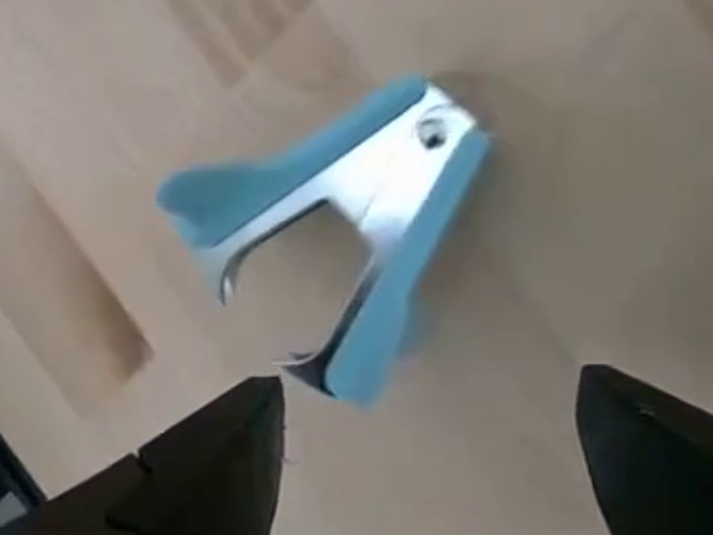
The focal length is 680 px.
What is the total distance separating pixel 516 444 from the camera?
0.138 meters

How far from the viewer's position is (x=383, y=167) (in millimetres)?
114

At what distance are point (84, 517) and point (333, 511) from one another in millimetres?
118

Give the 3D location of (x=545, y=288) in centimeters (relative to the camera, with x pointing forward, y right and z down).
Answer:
(12.4, 3.5, 0.4)

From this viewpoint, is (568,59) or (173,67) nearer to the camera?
(568,59)

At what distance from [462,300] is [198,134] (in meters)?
0.069

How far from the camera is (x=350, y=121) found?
0.380ft

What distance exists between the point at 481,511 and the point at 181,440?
0.092 meters

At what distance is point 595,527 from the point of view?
13.6 cm

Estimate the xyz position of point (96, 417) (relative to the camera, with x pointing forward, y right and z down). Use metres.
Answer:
(0.205, -0.079, 0.046)

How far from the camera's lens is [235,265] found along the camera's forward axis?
130mm

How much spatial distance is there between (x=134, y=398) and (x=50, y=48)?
9.5 cm

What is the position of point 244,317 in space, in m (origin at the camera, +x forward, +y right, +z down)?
(0.163, -0.027, 0.012)

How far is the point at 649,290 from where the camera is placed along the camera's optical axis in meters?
0.116

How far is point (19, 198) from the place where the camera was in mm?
188

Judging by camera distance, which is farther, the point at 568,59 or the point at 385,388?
the point at 385,388

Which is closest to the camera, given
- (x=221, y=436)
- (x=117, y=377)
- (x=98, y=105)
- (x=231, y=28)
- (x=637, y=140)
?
(x=221, y=436)

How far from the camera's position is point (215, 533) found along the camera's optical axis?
0.233ft

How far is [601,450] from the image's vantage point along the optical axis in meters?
0.095

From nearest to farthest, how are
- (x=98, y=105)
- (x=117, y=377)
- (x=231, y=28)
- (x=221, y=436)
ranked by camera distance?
(x=221, y=436) < (x=231, y=28) < (x=98, y=105) < (x=117, y=377)

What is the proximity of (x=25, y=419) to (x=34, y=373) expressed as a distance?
2.3 cm

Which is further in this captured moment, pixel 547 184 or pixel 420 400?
pixel 420 400
